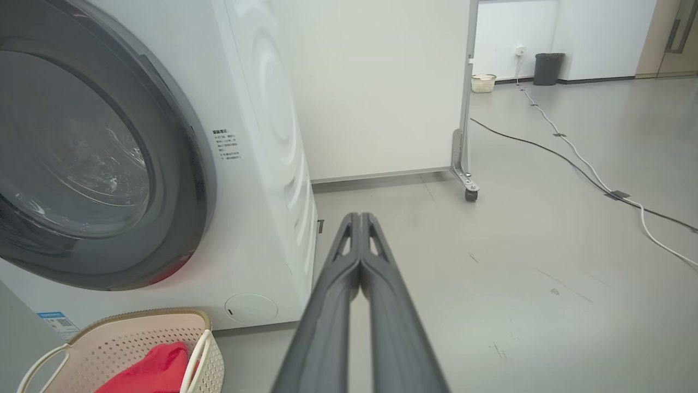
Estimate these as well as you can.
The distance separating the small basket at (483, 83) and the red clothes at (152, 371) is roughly 259 cm.
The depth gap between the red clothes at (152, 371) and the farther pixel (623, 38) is 150 cm.
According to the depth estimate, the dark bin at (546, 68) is 216 cm from the camera.
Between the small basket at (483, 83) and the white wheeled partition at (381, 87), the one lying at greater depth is the small basket.
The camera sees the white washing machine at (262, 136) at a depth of 40 cm.
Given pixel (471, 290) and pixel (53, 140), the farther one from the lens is pixel (471, 290).
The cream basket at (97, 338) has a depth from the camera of 48 cm.
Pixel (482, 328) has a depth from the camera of 52 cm.
